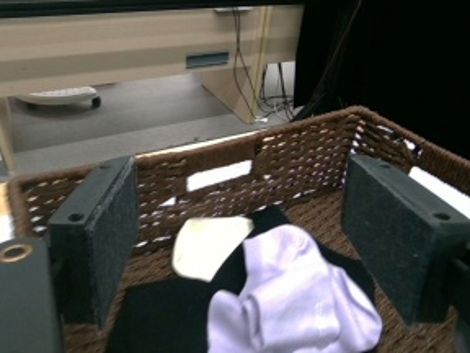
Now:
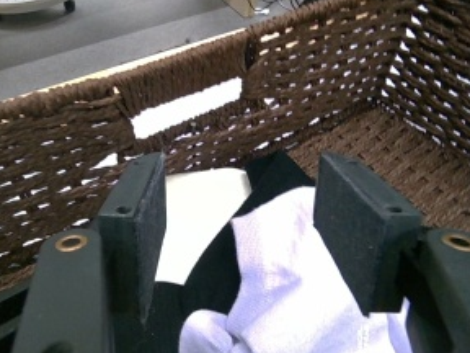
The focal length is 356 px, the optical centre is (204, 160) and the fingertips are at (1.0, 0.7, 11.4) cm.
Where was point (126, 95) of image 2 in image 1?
[189, 162]
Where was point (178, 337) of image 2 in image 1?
[207, 309]
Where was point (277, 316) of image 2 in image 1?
[270, 288]
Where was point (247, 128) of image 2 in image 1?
[252, 192]
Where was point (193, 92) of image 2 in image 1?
[223, 165]
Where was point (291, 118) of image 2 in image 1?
[281, 190]
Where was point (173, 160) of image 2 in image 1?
[206, 207]
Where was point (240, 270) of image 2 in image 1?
[247, 270]
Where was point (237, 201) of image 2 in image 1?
[244, 234]
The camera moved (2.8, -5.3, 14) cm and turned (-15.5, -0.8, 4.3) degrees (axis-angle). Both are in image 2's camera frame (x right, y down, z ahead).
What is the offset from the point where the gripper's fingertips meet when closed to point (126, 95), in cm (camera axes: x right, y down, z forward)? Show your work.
Match in image 1: (189, 162)
Lens distortion: small
Corrected for the turn = (189, 162) rotated by (15.5, 0.8, -4.3) degrees = (190, 65)
Parallax in x = 190 - 126 = 64 px
Pixels from centre = 190 - 204 = -14 px
Depth = (focal length * move right - pixels from centre * move ahead) / parallax = (356 * 2.8 - (-14) * 14) / 64 = (996.8 - (-196)) / 64 = 1192.8 / 64 = 18.6 cm
Right of the camera = (x - centre x) * depth / focal length = (126 - 204) * 18.6 / 356 = -4.1 cm
Down from the camera = (y - centre y) * depth / focal length = (95 - 160) * 18.6 / 356 = -3.4 cm
Offset = (right, down, depth) - fingertips = (-4.1, -3.4, 18.6) - (1.0, 0.7, 11.4) = (-5.1, -4.1, 7.2) cm
Between the fingers? no
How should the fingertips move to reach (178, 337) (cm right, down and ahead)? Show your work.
Match in image 1: (207, 309)
Lens distortion: small
Corrected for the turn = (207, 309) rotated by (15.5, 0.8, -4.3) degrees = (219, 204)
Parallax in y = 204 - 337 = -133 px
Pixels from centre = 204 - 160 = 44 px
Depth = (focal length * move down - pixels from centre * move ahead) / parallax = (356 * (-5.3) - 44 * 14) / (-133) = (-1886.8 - 616) / (-133) = -2502.8 / (-133) = 18.8 cm
Right of the camera = (x - centre x) * depth / focal length = (178 - 204) * 18.8 / 356 = -1.4 cm
Down from the camera = (y - centre y) * depth / focal length = (337 - 160) * 18.8 / 356 = 9.3 cm
Offset = (right, down, depth) - fingertips = (-1.4, 9.3, 18.8) - (1.0, 0.7, 11.4) = (-2.4, 8.6, 7.4) cm
Between the fingers? no
